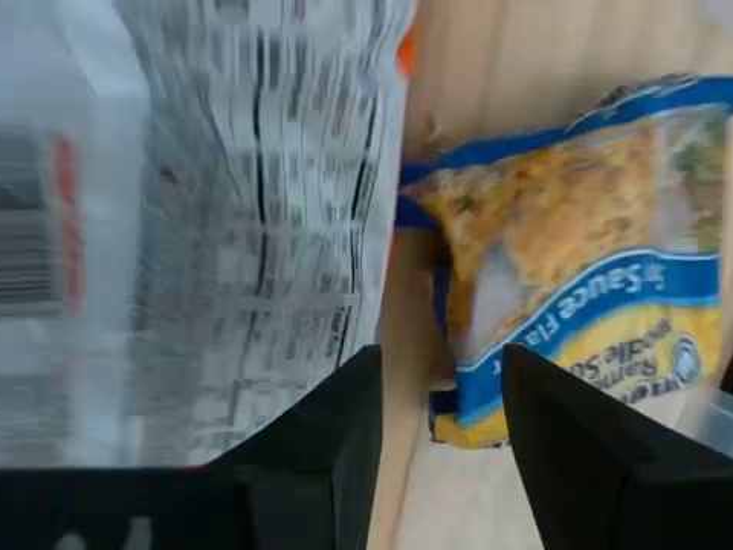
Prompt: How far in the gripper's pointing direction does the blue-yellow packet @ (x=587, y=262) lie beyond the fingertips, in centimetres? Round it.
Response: Around 5 centimetres forward.

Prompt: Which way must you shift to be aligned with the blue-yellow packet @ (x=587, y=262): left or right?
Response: That's right.

